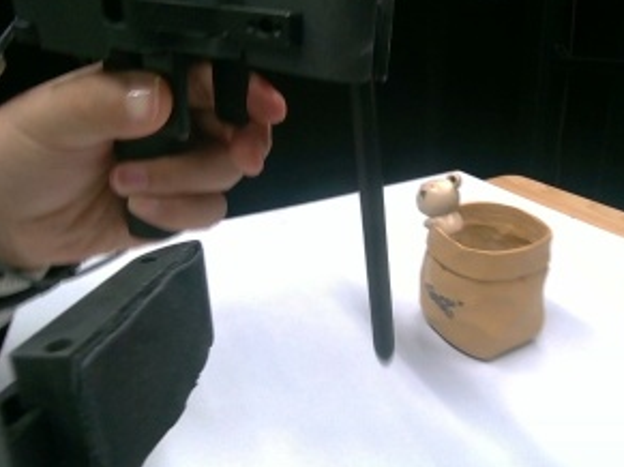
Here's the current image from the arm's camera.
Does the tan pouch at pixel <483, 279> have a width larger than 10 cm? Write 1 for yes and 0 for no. 0
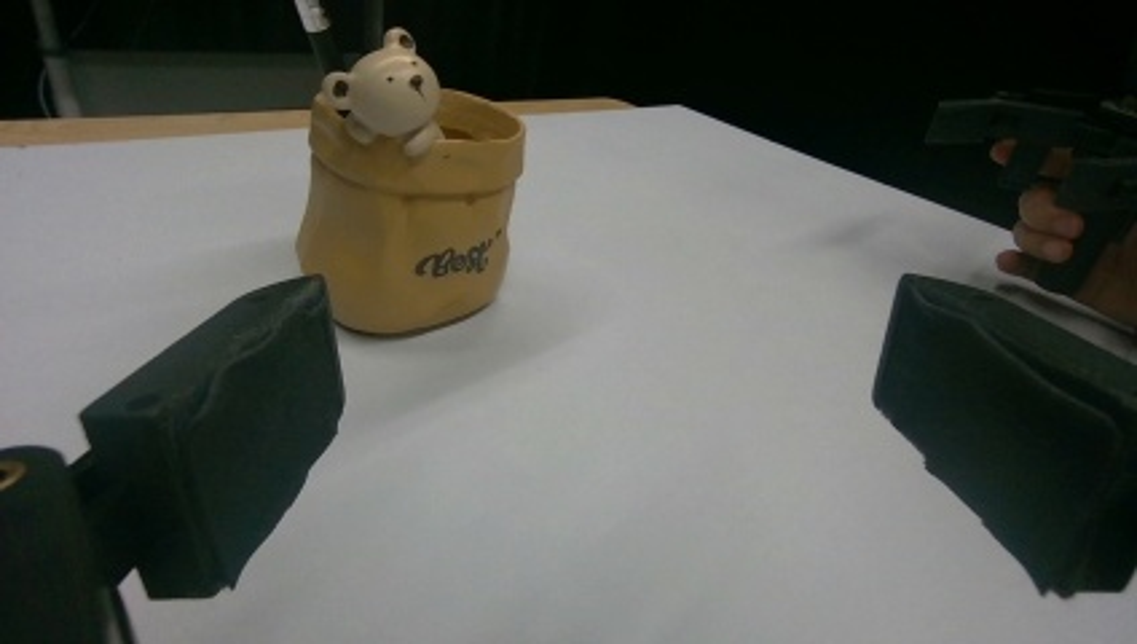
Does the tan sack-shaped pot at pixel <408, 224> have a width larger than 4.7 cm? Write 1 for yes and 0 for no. 1
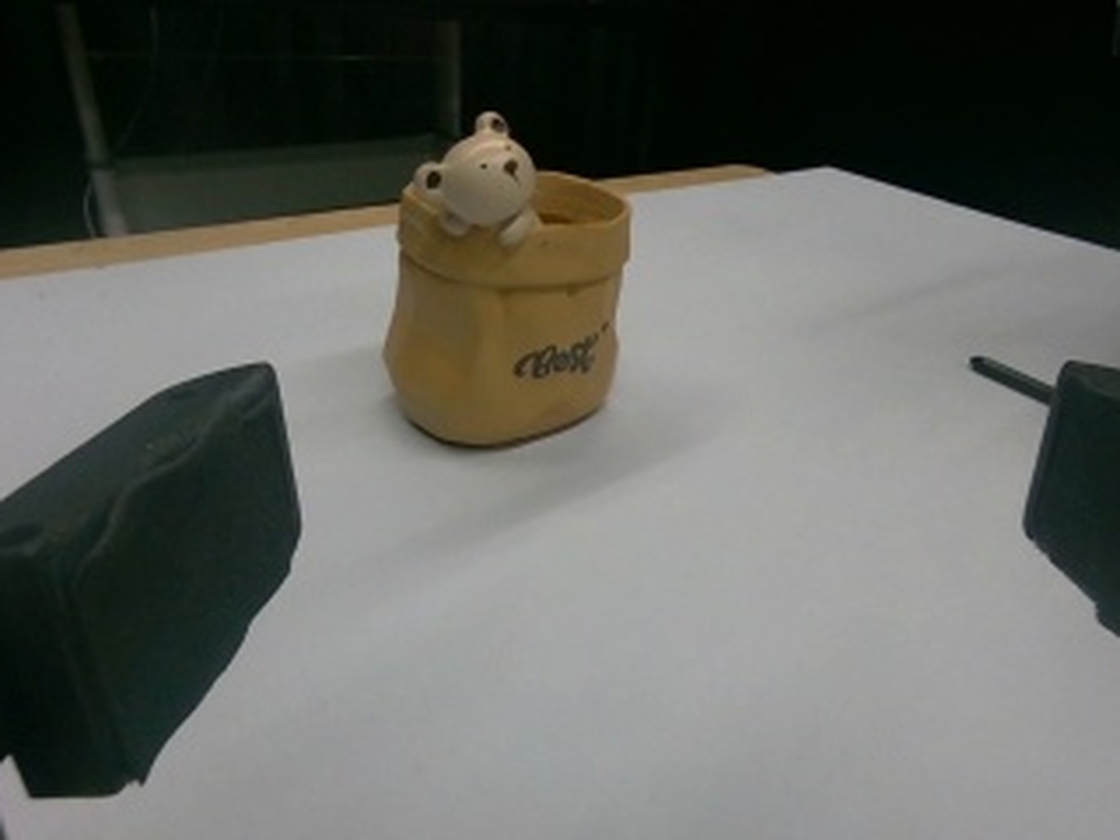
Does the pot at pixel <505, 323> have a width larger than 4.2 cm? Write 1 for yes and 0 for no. 1
